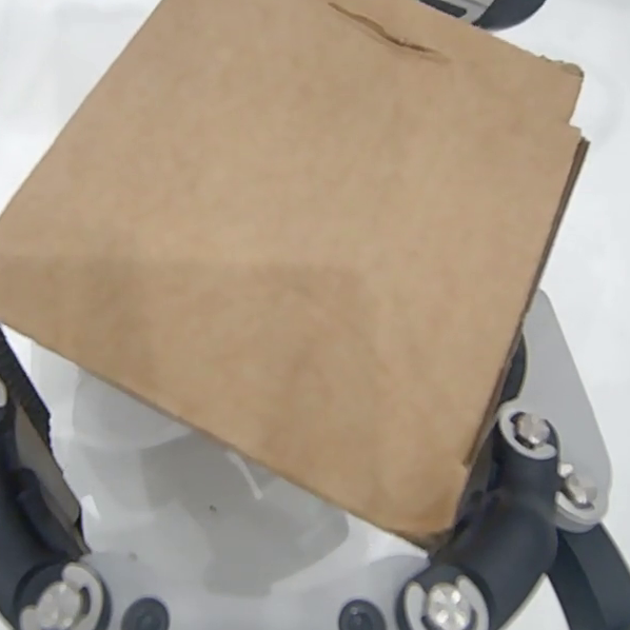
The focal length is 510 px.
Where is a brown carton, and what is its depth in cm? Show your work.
Pixel: (292, 223)
Endpoints: (88, 98), (522, 320)
Apparent span = √((522 − 88)² + (320 − 98)²) = 487 px
Real span ≈ 8.7 cm
Distance = focal length × real span ÷ apparent span = 510 × 8.7 ÷ 487 = 9.1 cm
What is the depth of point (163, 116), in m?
0.092
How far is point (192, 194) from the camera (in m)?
0.087
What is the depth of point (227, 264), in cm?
8.3
